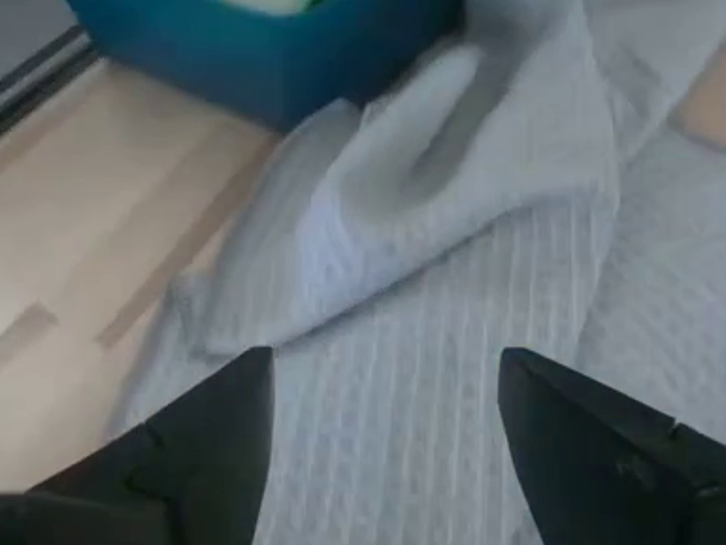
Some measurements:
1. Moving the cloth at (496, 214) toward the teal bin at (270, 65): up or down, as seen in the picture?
up
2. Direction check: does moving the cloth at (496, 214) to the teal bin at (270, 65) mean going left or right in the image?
left
